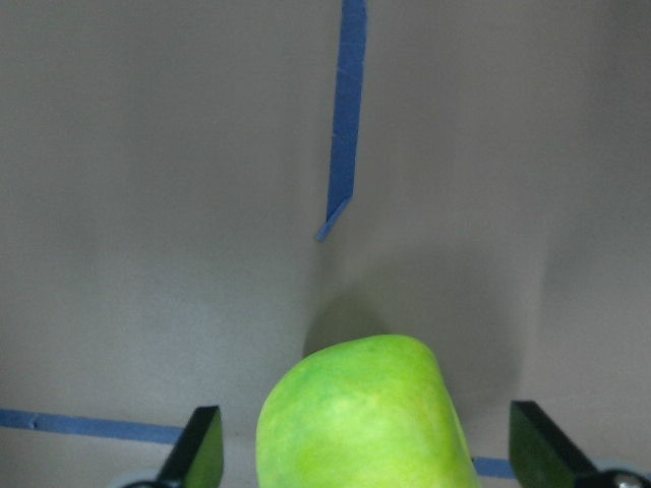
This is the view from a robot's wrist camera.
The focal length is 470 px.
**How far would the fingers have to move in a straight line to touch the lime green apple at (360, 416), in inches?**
0.8

